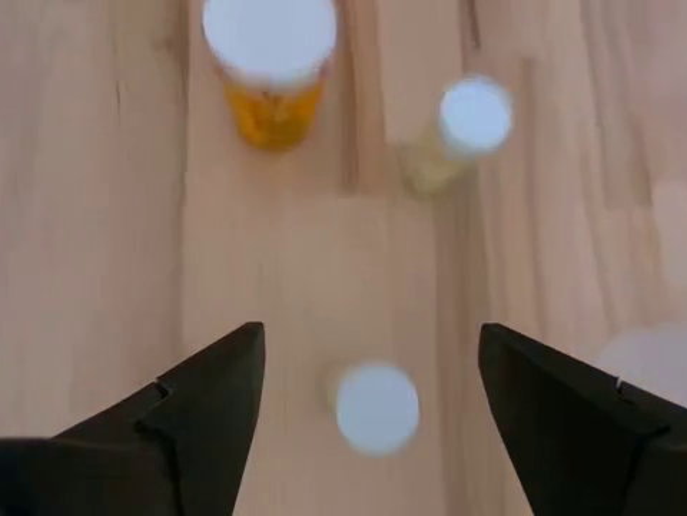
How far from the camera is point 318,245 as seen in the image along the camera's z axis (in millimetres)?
211

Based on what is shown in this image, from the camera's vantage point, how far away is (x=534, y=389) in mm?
83

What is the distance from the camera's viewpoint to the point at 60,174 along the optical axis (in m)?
0.20

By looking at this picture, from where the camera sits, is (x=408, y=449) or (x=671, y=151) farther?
(x=671, y=151)

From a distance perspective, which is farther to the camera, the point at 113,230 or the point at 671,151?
the point at 671,151

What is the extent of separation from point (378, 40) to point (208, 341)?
167 millimetres

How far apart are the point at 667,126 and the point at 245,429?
0.27 metres

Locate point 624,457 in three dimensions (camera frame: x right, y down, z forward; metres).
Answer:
(0.038, 0.027, 0.062)

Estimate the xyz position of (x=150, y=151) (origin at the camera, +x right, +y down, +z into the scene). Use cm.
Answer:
(-8.7, -4.8, 20.9)

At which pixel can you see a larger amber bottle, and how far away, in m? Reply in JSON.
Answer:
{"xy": [266, 65], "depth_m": 0.152}

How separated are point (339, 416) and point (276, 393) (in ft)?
0.21

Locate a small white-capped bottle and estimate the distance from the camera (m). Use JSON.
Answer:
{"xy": [378, 409], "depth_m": 0.142}

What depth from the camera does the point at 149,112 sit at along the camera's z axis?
0.21m

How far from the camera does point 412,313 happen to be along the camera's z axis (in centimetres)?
21.1

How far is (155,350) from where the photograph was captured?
0.19 meters

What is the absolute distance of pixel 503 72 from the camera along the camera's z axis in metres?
0.24

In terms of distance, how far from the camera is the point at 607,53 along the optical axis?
251mm

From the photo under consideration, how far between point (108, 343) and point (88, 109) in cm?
10.6
